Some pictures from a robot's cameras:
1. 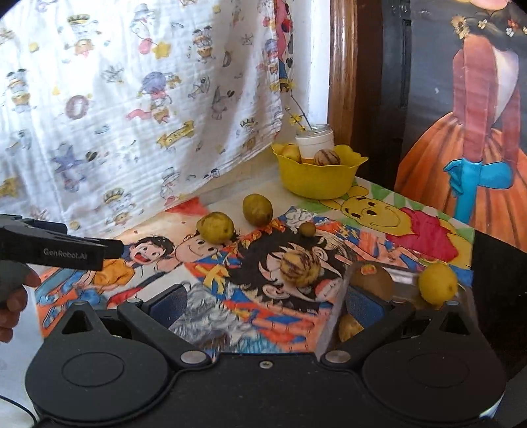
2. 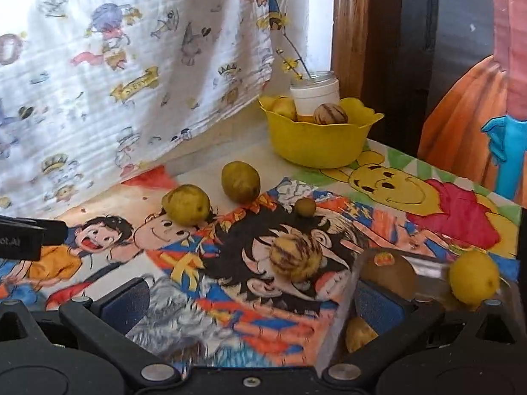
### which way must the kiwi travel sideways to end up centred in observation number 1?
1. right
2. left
2

